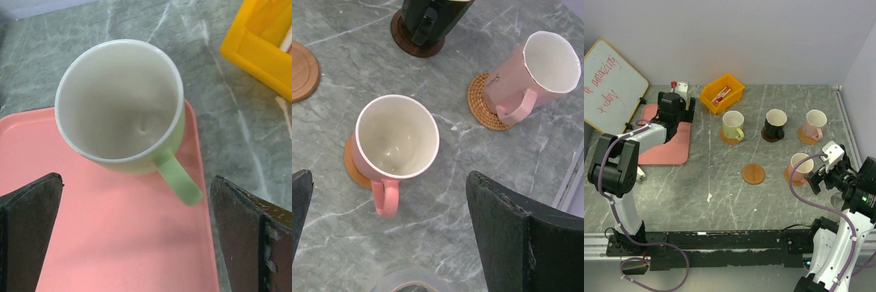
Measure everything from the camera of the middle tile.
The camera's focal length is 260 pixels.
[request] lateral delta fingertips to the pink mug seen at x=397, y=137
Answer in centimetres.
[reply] About 0.3 centimetres to the right, I think.
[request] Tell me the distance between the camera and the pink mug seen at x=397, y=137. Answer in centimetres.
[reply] Approximately 32.6 centimetres.
